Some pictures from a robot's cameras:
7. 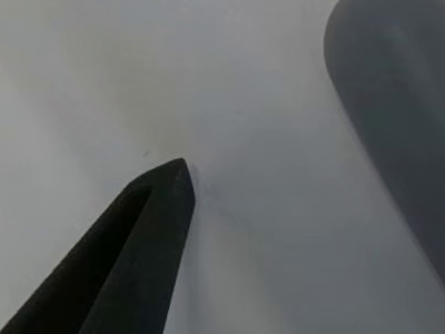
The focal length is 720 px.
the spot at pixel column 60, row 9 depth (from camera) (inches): 5.7
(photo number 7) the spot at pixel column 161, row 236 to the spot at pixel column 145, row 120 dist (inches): 1.3
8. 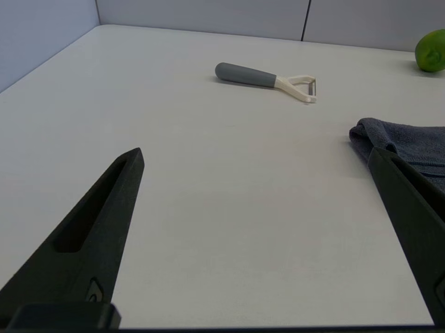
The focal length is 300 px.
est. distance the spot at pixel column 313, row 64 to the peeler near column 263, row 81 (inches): 5.5
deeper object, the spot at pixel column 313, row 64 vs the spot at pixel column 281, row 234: spot at pixel column 313, row 64
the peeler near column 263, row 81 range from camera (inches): 16.1
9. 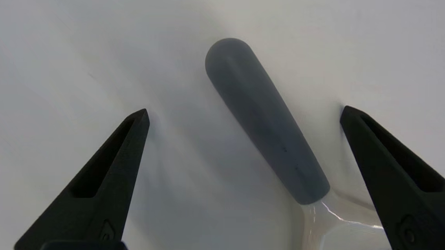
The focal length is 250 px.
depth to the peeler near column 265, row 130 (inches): 4.6
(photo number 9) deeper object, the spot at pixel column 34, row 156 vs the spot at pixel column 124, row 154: spot at pixel column 34, row 156
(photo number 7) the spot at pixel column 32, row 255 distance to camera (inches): 5.7
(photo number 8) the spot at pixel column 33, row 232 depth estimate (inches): 8.7
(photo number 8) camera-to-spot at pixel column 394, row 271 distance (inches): 7.9
